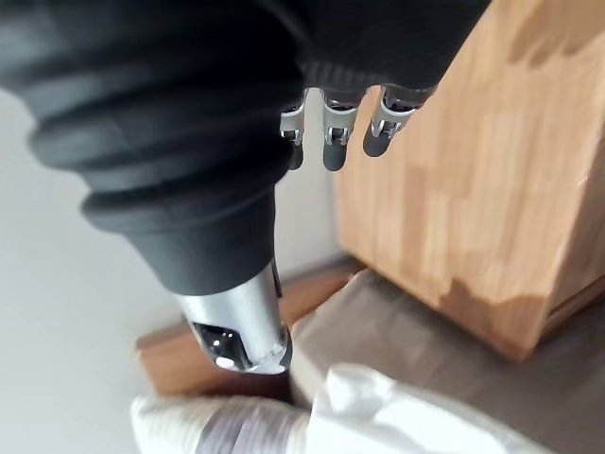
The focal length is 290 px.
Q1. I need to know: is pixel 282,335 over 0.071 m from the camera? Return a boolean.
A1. True

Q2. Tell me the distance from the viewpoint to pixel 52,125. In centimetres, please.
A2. Roughly 5.3 cm

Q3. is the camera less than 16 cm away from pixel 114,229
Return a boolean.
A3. True

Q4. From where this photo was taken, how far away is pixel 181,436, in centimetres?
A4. Roughly 44.9 cm

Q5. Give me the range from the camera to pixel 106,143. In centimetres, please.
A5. Roughly 5.2 cm

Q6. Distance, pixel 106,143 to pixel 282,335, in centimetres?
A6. Roughly 9.6 cm

